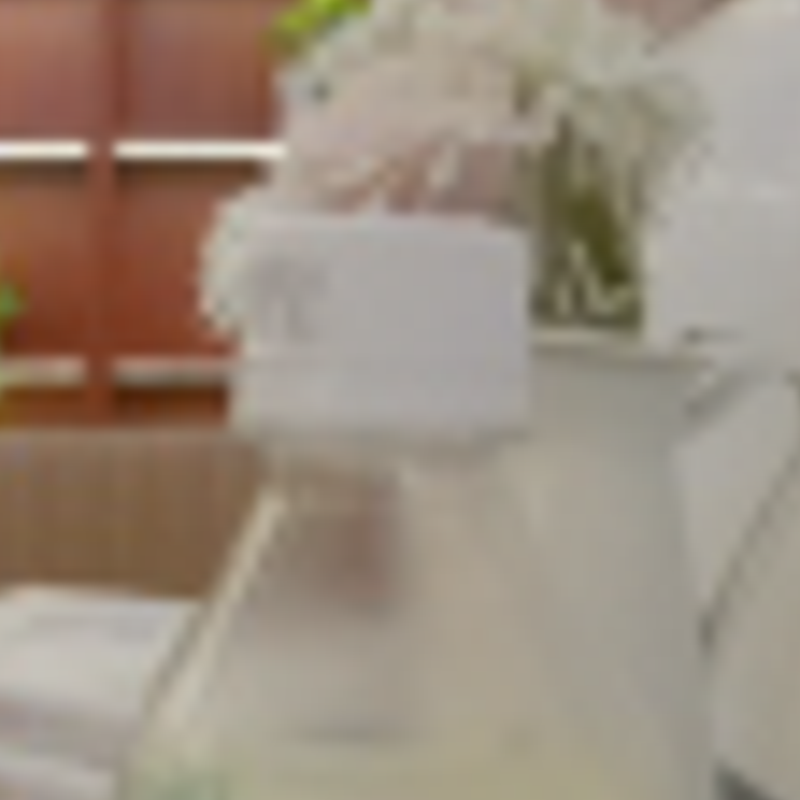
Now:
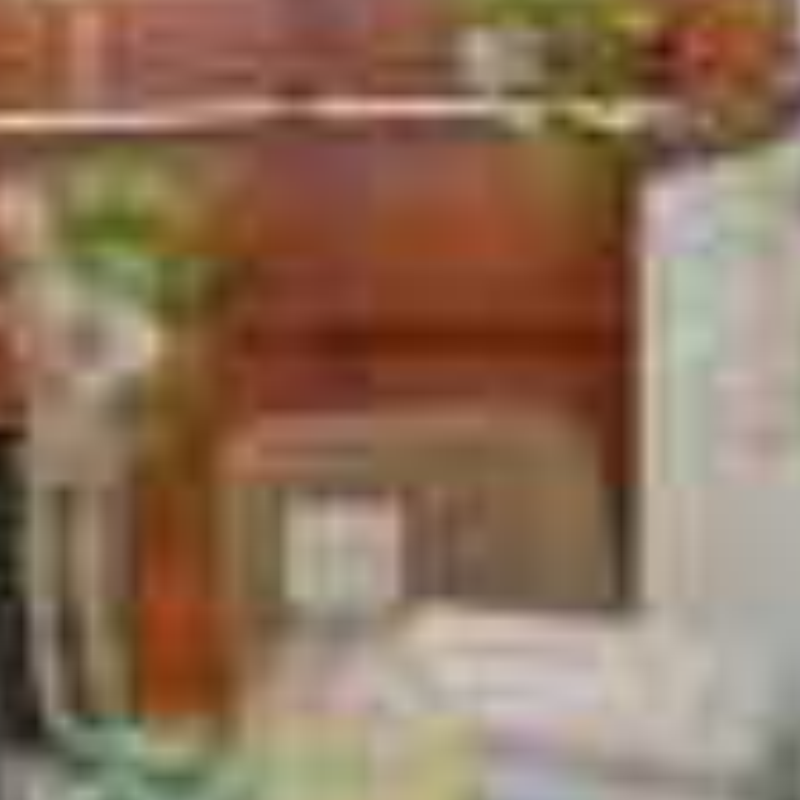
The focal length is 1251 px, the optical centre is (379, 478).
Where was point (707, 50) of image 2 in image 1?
hidden
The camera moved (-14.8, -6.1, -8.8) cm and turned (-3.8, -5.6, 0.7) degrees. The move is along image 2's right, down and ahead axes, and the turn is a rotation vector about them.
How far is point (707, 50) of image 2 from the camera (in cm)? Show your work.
In image 1: hidden, so can't triangulate
Depth: about 253.5 cm
